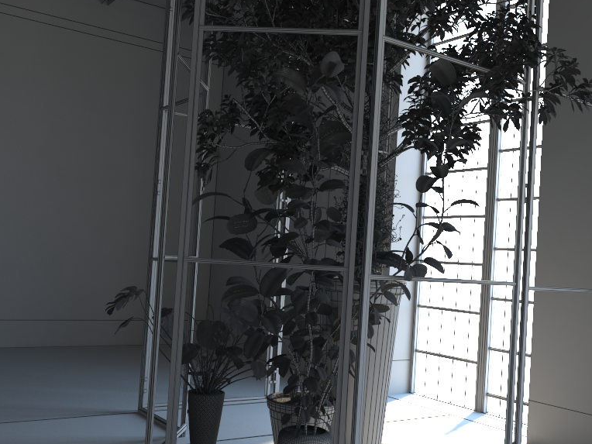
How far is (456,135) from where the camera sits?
3.92 metres

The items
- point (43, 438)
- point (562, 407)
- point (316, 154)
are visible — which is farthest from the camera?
point (562, 407)

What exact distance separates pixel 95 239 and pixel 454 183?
4.44 metres

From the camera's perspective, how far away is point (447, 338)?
620 cm

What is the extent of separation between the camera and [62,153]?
26.7 ft

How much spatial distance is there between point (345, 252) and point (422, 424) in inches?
103

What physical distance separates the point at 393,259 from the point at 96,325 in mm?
5478

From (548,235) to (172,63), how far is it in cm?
282

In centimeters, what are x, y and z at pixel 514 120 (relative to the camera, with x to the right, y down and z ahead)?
(115, -53, 363)

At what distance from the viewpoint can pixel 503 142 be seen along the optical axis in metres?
5.89

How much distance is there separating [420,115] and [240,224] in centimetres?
123

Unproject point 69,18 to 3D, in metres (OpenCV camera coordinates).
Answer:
(-2.69, -2.41, 8.22)

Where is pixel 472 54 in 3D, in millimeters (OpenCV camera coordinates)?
(1167, -1108, 4581)

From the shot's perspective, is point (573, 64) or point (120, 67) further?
point (120, 67)

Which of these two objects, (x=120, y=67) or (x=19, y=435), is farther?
(x=120, y=67)

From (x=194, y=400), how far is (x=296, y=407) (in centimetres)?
63

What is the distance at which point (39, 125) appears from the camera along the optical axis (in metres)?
8.01

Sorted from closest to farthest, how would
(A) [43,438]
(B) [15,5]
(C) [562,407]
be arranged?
1. (A) [43,438]
2. (C) [562,407]
3. (B) [15,5]

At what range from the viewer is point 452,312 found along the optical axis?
6187 millimetres

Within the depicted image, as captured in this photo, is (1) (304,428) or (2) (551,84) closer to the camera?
(1) (304,428)

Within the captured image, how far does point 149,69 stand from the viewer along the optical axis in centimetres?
879

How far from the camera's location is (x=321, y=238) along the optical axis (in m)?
4.12

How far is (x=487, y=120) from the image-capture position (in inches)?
237
